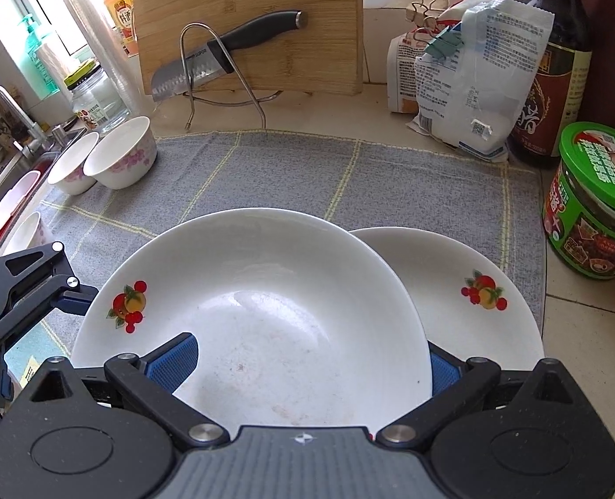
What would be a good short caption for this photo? Robot gripper at a kitchen counter
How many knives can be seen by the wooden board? One knife
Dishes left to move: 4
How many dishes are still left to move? There are 4 dishes left to move.
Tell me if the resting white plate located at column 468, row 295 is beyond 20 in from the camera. Nope
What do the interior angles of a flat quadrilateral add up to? They add up to 360 degrees.
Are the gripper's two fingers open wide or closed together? Open wide
